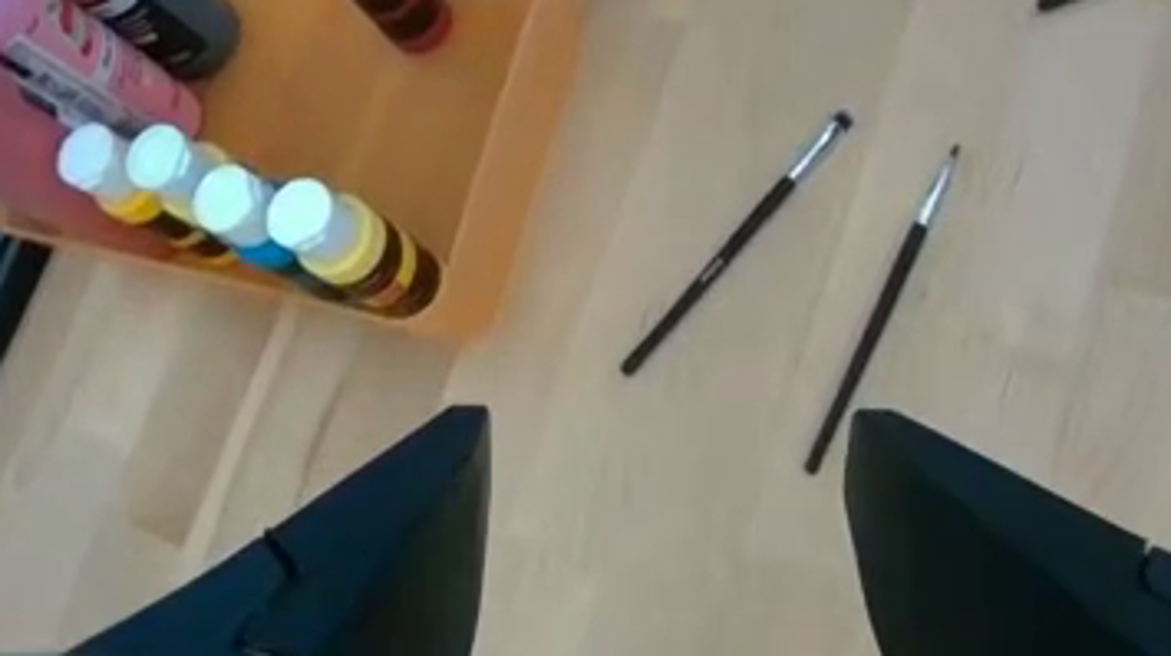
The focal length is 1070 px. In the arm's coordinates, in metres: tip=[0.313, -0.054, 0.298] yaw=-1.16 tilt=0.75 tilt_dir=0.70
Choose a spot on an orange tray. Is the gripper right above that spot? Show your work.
Orange tray: at (420, 130)
Spot straight below the gripper: (823, 611)
Gap right in the image ≈ -0.166 m
Gap up in the image ≈ 0.220 m
Image right, in the arm's axes = (cos(yaw), sin(yaw)) = (cos(-1.16), sin(-1.16)) = (0.399, -0.917)
Image up, in the arm's axes = (-sin(yaw), cos(yaw)) = (0.917, 0.399)
Move = gap right × image right + gap up × image up = -0.166 × (0.399, -0.917) + 0.220 × (0.917, 0.399) = (0.136, 0.240) m
Goal = tip + move = (0.313, -0.054) + (0.136, 0.240) = (0.449, 0.186) m
Distance to move = √(0.136² + 0.240²) = 0.276 m
Lined up (within 0.02 m)? 0.276 ≥ 0.02, so no
